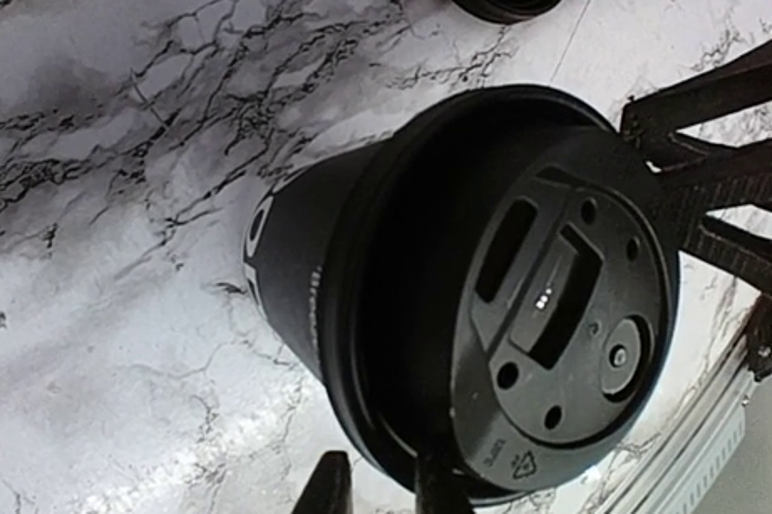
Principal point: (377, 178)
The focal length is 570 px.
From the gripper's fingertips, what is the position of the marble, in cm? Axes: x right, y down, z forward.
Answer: (-8.9, -10.6, 7.5)
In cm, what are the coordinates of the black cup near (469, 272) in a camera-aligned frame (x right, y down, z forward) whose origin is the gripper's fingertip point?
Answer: (1.4, -3.8, -0.5)
